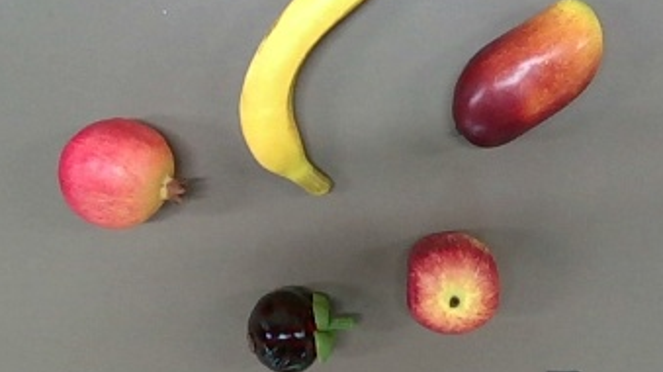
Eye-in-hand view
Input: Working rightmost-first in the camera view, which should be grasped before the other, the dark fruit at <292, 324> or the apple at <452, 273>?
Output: the apple
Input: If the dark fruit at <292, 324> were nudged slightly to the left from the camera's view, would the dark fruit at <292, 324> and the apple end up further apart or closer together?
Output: further apart
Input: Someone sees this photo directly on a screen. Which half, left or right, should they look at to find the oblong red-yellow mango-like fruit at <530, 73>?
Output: right
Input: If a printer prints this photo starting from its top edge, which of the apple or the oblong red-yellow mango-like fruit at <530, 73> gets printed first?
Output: the oblong red-yellow mango-like fruit
